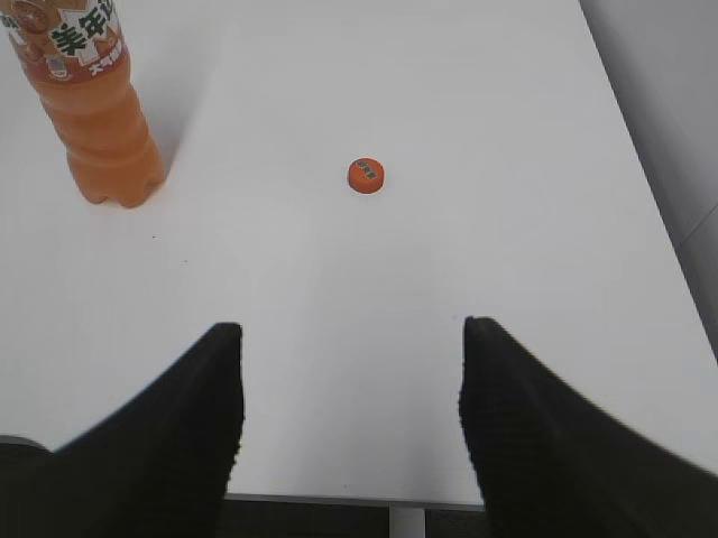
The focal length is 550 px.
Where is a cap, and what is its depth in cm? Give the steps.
Pixel: (367, 175)
Endpoints: (366, 157), (366, 194)
Size in the image = 194 − 157 = 37 px
True size ≈ 2.9 cm
Distance from the camera = focal length × true size / size in the image = 550 × 2.9 / 37 = 43.1 cm
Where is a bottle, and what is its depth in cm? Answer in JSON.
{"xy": [95, 124], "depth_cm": 32.7}
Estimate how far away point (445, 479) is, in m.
0.31
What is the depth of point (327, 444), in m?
0.32
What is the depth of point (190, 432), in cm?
8.4
